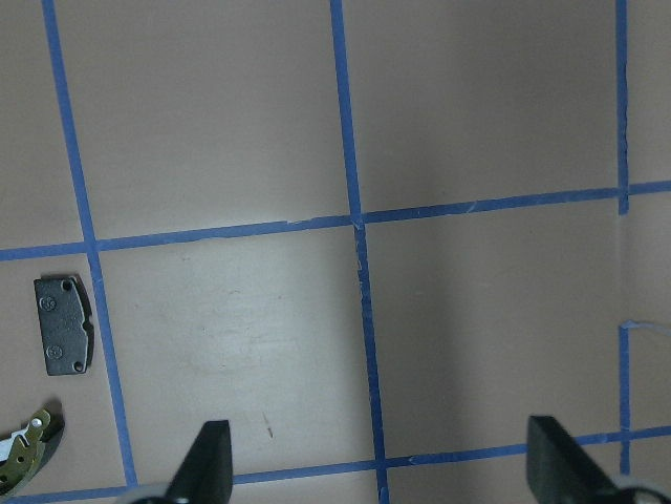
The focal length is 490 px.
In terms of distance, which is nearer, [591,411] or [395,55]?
[395,55]

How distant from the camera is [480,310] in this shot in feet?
1.491

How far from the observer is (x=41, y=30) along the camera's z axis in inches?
16.12

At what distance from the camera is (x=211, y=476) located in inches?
4.89

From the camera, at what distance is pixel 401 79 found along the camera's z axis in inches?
16.64

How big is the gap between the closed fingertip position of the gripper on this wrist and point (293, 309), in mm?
295

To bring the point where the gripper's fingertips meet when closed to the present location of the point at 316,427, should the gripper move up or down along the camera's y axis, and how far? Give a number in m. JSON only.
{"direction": "down", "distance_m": 0.109}

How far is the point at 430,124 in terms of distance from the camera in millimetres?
429

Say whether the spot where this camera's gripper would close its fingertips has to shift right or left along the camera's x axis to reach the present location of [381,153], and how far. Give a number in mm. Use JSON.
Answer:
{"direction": "right", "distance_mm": 26}

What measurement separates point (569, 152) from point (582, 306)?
143 millimetres

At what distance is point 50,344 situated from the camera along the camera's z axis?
0.439 meters

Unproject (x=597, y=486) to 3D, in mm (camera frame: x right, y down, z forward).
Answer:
(59, 53, 110)

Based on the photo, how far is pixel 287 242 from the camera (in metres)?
0.441

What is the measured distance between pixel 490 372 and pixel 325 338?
0.526ft

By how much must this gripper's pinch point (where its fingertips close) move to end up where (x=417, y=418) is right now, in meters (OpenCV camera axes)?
(0.064, 0.101, 0.308)

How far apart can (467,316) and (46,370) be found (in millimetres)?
391

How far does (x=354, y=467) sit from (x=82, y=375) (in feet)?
0.896

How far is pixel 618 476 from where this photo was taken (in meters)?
0.482

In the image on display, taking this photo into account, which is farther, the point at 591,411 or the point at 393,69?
the point at 591,411

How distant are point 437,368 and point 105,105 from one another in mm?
381

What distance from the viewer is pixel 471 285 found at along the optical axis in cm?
45.1

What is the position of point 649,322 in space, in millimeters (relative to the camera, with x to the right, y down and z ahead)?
(295, 65, 460)

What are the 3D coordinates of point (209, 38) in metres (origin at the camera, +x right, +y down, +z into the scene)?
(-0.110, -0.184, 0.414)

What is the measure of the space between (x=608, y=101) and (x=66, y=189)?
0.486 m

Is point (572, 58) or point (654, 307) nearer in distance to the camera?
point (572, 58)
